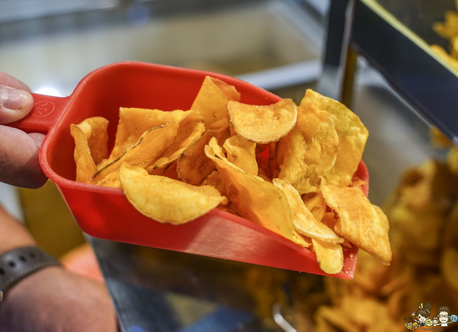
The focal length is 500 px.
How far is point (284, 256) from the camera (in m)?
0.274
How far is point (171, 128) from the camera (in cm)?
29.6
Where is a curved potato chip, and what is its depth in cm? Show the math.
Position in the image: (253, 195)
Opposite edges: (205, 146), (302, 243)
Apparent span = √((302 - 205)² + (243 - 146)²) = 137 px
Actual span ≈ 7.2 cm
Depth = focal length · actual span / apparent span = 500 · 7.2 / 137 = 26.3 cm
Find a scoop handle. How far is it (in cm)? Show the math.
Position in the image: (43, 114)
Opposite edges: (19, 129), (71, 95)
Apparent span = √((71 - 19)² + (129 - 95)²) = 62 px
Actual span ≈ 3.7 cm
Depth = focal length · actual span / apparent span = 500 · 3.7 / 62 = 29.8 cm
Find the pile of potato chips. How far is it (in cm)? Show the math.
Position in the image: (244, 168)
Opposite edges: (70, 130), (383, 214)
Apparent span = √((383 - 70)² + (214 - 130)²) = 324 px
Actual span ≈ 19.0 cm
Depth = focal length · actual span / apparent span = 500 · 19.0 / 324 = 29.3 cm
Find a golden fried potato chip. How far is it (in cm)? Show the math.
Position in the image: (167, 196)
Opposite edges: (121, 184), (225, 203)
Apparent span = √((225 - 121)² + (203 - 184)²) = 106 px
Actual span ≈ 5.3 cm
Depth = focal length · actual span / apparent span = 500 · 5.3 / 106 = 25.0 cm
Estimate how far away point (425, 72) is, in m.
0.321
